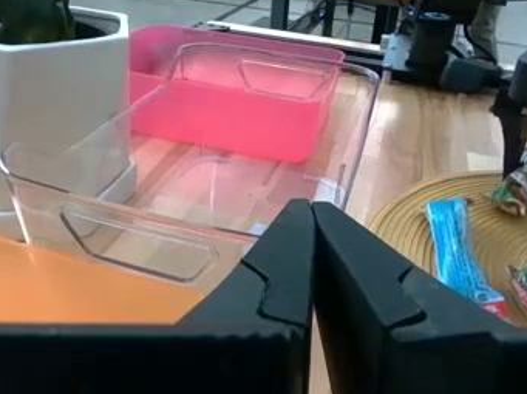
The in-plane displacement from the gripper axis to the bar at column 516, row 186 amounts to 196 mm to the right and 125 mm down.
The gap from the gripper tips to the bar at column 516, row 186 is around 370 mm.
